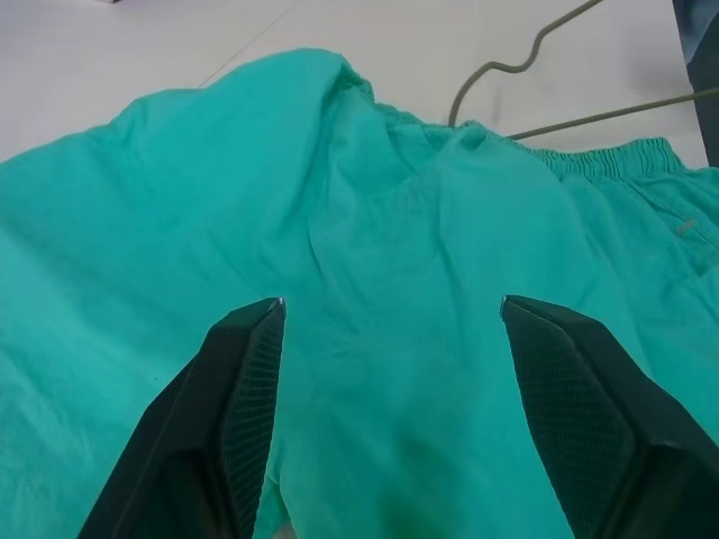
Of the point at (247, 335) and the point at (97, 366), the more remote from the camera is the point at (97, 366).
The point at (648, 511) sits 0.060 metres from the camera.
The distance between the lens and the point at (686, 216) is 0.240 metres.
Subtracting the depth of the point at (173, 349) from that of the point at (164, 148) gives 0.079 metres.
The camera depth at the point at (139, 199) is 0.241 metres.
